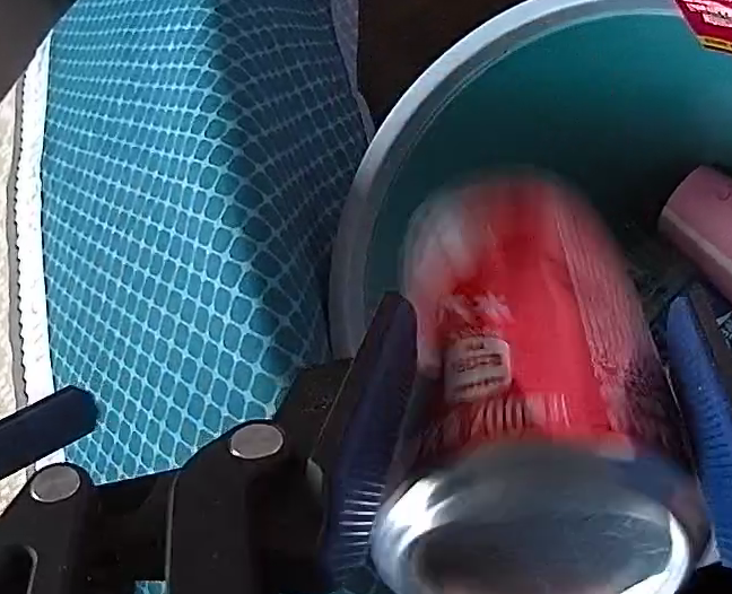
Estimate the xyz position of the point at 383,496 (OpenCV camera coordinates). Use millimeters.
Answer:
(1, 29, 100)

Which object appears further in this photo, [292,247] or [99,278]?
[99,278]

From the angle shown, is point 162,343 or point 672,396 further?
point 162,343

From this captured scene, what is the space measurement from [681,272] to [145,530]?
0.354 meters

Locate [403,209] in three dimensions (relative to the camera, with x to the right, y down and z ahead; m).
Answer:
(0.018, -0.041, 0.325)

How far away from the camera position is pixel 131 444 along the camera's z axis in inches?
12.30

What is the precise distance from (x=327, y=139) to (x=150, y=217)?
0.340ft

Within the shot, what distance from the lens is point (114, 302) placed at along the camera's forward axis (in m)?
0.344

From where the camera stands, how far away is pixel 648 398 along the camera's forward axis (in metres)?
0.100

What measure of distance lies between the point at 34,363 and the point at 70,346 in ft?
0.177

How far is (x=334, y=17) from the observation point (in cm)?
45.8

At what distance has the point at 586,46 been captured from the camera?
11.03 inches

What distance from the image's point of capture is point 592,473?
0.088 meters

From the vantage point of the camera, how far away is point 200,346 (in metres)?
0.288

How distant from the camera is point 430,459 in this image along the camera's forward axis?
99mm

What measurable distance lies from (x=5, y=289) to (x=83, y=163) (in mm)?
128

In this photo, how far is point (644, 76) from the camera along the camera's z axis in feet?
0.949

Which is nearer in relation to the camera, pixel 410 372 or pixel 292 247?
pixel 410 372

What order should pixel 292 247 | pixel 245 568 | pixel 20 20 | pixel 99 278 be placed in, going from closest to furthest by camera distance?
pixel 245 568 < pixel 292 247 < pixel 99 278 < pixel 20 20

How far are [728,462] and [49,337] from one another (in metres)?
0.390

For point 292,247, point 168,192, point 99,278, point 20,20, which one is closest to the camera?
point 292,247

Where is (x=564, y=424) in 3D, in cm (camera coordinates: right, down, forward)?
(2.7, 1.8, 9.3)

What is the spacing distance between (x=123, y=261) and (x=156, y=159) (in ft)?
0.177
